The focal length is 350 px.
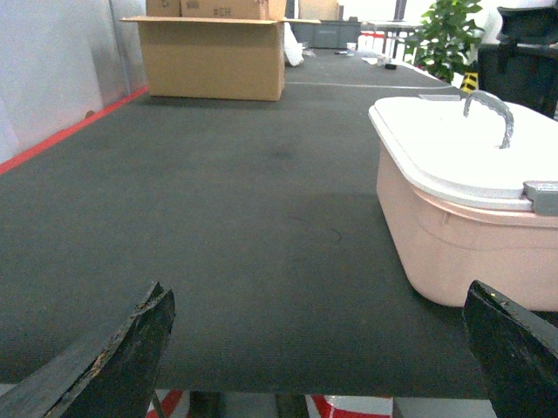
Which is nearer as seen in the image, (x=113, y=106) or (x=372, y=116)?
(x=372, y=116)

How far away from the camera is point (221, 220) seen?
53.9 centimetres

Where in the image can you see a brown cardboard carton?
(214, 57)

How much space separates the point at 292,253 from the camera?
1.542 feet

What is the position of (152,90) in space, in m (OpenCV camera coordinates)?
(-0.456, -0.440, 1.201)

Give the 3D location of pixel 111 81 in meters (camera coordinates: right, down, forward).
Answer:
(-0.560, -0.441, 1.124)

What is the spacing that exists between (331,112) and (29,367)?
0.985 m

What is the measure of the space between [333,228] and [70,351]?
46.7cm

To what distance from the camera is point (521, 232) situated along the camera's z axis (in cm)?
30.2

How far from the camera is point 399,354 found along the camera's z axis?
349 mm

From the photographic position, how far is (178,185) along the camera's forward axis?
2.107ft

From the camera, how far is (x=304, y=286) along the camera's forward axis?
0.417 metres

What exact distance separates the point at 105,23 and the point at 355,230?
3.505 ft

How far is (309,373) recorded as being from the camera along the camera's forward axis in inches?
13.48

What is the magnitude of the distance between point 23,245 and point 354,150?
0.651 meters

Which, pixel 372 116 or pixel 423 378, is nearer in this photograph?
pixel 423 378

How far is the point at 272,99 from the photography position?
3.925ft

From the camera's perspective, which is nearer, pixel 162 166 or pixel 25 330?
pixel 25 330
